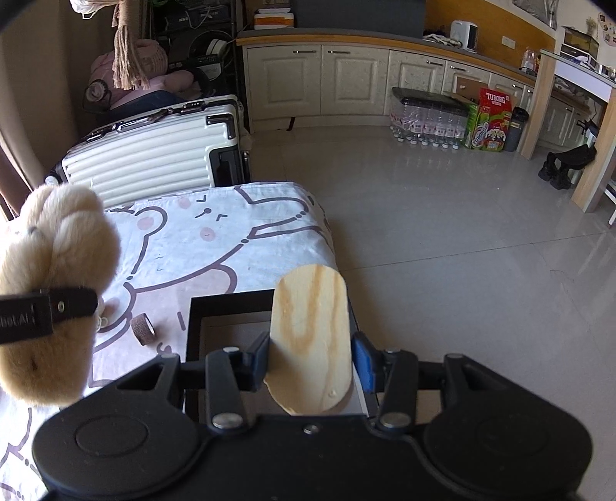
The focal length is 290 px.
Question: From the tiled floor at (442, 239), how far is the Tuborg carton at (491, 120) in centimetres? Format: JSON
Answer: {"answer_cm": 98.1}

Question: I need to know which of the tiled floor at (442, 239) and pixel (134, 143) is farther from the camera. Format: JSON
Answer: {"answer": "tiled floor at (442, 239)"}

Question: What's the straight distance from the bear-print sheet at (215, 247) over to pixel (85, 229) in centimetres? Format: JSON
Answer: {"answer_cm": 38.1}

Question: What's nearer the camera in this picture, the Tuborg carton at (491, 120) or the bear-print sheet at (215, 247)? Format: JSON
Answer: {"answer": "bear-print sheet"}

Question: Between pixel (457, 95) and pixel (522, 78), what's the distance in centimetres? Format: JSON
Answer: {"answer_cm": 62.7}

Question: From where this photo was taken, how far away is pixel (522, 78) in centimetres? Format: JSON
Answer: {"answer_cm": 117.2}

